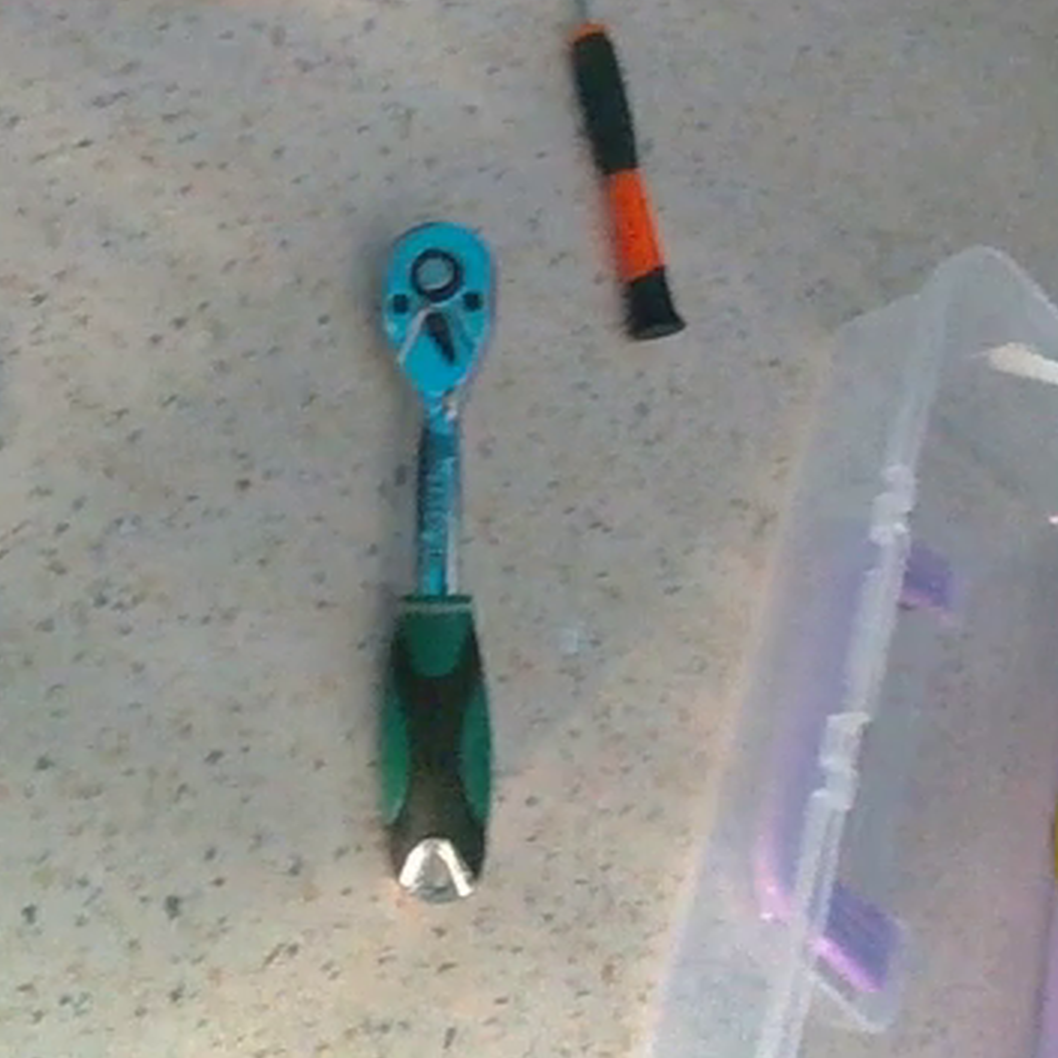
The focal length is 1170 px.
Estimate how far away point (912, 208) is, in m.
0.44
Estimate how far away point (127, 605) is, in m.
0.24
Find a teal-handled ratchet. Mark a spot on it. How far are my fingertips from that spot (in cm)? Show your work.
Where the fingertips would meet: at (469, 794), depth: about 9.3 cm
Teal-handled ratchet: at (437, 293), depth: about 27.7 cm
Forward = object depth - fingertip depth = 27.7 - 9.3 = 18.4 cm
Right of the fingertips: about -0.5 cm
Down from the fingertips: about -5.1 cm
Distance = sqrt(forward^2 + right^2 + down^2) = sqrt(18.4^2 + (-0.5)^2 + (-5.1)^2) = 19.1 cm
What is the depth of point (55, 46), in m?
0.26
